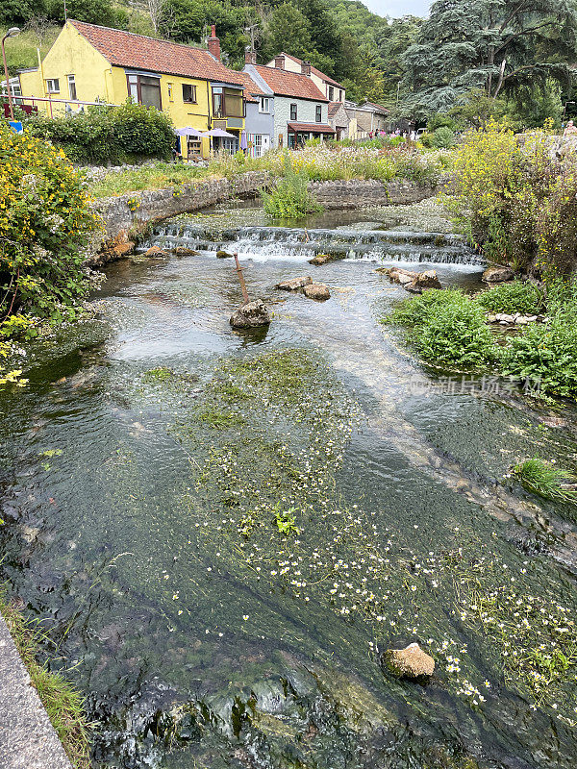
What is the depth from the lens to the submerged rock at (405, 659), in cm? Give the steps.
Edge pixels: (381, 662), (434, 662)
Actual size across the view ≈ 37.9 cm
Size in the image = 434 - 381 = 53 px
Focal length ≈ 510 px
Depth = focal length × actual size / size in the image = 510 × 37.9 / 53 = 364.7 cm
